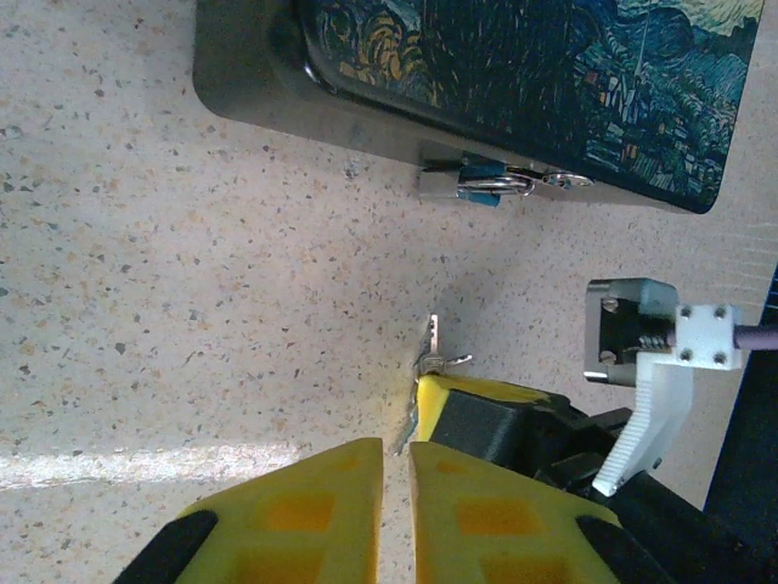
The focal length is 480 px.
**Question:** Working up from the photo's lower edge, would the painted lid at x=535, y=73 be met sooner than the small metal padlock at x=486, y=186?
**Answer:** no

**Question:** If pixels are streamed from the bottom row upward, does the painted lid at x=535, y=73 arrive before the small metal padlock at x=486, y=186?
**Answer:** no

